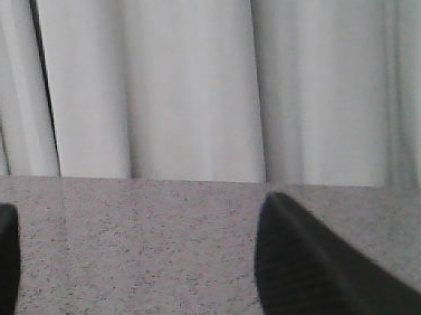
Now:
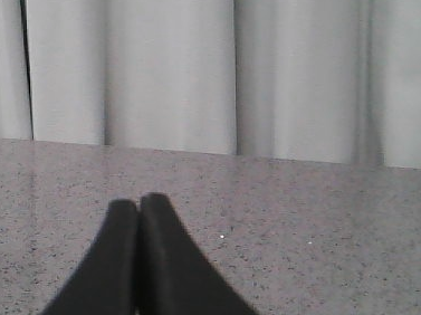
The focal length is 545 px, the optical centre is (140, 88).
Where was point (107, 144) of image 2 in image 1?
[134, 177]
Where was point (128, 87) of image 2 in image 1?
[151, 118]
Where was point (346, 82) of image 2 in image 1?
[374, 104]
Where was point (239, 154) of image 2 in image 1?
[269, 182]
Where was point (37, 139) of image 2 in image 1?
[64, 175]
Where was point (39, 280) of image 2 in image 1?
out of view
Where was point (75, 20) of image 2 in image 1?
[92, 57]
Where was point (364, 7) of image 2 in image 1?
[389, 26]
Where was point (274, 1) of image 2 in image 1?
[293, 26]
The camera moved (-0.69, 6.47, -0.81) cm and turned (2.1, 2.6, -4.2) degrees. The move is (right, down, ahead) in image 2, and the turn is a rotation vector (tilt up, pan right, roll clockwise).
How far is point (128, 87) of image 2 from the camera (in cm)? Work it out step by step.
In image 1: (151, 118)
Lens distortion: small
With the camera's turn undone = (151, 118) rotated by (-2.1, -2.6, 4.2) degrees = (123, 138)
Disparity in y = 138 - 87 = 51 px
Pixels from centre = 138 - 88 = 50 px
Depth = (focal length * move down - pixels from centre * move ahead) / disparity = (545 * 6.47 - 50 * (-0.81)) / 51 = (3526.15 - (-40.5)) / 51 = 3566.65 / 51 = 69.9 cm
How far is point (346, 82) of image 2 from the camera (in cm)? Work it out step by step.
In image 1: (374, 104)
Lens distortion: small
With the camera's turn undone = (374, 104) rotated by (-2.1, -2.6, 4.2) degrees = (343, 139)
Disparity in y = 139 - 82 = 57 px
Pixels from centre = 139 - 88 = 51 px
Depth = (focal length * move down - pixels from centre * move ahead) / disparity = (545 * 6.47 - 51 * (-0.81)) / 57 = (3526.15 - (-41.31)) / 57 = 3567.46 / 57 = 62.6 cm
